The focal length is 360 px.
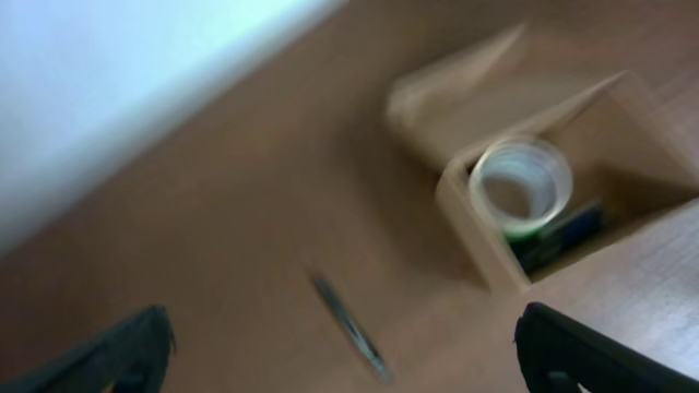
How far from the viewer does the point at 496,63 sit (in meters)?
0.49

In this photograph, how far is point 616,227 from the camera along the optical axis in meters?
0.40

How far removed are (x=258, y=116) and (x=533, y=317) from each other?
1.624ft

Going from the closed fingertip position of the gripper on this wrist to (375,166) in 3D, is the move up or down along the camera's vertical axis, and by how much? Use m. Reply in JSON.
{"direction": "up", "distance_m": 0.075}

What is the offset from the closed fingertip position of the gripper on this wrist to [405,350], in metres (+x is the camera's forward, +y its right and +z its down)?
(0.309, 0.064, 0.142)

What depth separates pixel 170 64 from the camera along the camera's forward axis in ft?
1.49

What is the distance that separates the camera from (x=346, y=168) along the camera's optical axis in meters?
0.48

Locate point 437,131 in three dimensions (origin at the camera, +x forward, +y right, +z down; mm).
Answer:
(460, 113, -86)

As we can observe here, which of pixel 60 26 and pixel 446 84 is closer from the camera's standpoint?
pixel 60 26

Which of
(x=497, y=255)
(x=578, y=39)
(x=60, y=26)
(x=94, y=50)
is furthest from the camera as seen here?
(x=578, y=39)

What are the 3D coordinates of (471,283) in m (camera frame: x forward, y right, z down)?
(0.414, 0.141, 0.100)

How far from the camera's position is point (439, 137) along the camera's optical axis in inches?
17.45

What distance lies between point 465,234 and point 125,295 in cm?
45.0

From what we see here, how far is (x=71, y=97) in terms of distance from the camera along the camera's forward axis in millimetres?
406

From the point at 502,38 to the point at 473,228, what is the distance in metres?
0.31

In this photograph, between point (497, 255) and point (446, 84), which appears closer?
point (497, 255)

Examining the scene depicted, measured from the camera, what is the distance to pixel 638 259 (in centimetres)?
39.5

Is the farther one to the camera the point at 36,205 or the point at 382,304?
the point at 36,205

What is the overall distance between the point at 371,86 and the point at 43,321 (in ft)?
1.84

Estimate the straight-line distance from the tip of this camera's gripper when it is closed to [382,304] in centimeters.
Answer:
34.2

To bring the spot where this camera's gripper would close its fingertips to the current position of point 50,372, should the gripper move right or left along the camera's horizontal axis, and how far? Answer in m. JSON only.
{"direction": "left", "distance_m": 0.050}

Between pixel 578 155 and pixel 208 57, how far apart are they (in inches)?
19.59

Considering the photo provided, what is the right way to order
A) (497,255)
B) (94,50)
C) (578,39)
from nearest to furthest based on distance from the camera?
1. (497,255)
2. (94,50)
3. (578,39)

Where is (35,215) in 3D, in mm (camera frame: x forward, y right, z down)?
(500, -449, 26)

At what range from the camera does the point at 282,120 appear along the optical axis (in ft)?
1.69

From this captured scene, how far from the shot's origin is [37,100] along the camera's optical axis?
1.265ft

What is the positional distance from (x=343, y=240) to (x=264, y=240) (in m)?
0.10
